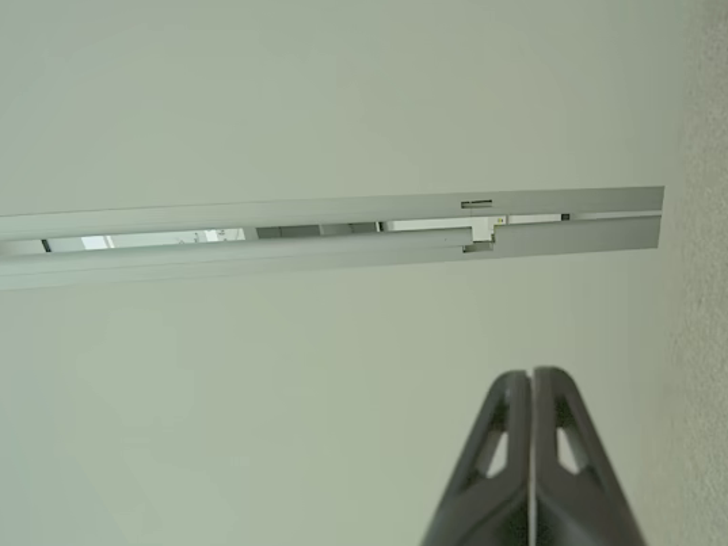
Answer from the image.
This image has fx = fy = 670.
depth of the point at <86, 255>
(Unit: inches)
31.7 inches
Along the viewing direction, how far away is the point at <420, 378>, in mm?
849 millimeters
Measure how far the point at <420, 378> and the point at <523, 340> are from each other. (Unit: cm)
14.1 centimeters
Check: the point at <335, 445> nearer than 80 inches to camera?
yes
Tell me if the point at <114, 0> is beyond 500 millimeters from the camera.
yes
